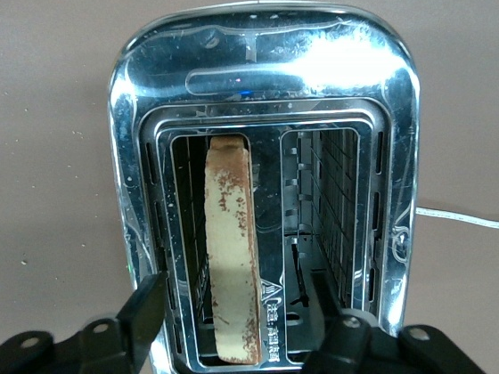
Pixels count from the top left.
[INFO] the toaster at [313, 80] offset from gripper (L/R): 35mm to the right
